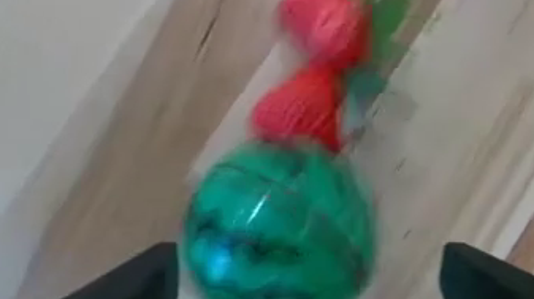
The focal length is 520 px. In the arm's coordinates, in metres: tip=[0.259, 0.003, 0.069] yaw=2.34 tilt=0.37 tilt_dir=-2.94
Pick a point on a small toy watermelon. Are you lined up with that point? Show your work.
Small toy watermelon: at (279, 236)
Going straight down, the gripper lands at: (291, 247)
Gap right in the picture ≈ -0.003 m
Gap up in the picture ≈ 0.003 m
Picture right, in the arm's axes = (cos(yaw), sin(yaw)) = (cos(2.34), sin(2.34)) = (-0.696, 0.718)
Picture up, in the arm's axes = (-sin(yaw), cos(yaw)) = (-0.718, -0.696)
Move = gap right × picture right + gap up × picture up = -0.003 × (-0.696, 0.718) + 0.003 × (-0.718, -0.696) = (0.000, -0.004) m
Target = tip + move = (0.259, 0.003) + (0.000, -0.004) = (0.259, -0.001) m
Distance to move = √(0.000² + (-0.004)²) = 0.004 m
Lined up (within 0.02 m)? 0.004 < 0.02, so yes
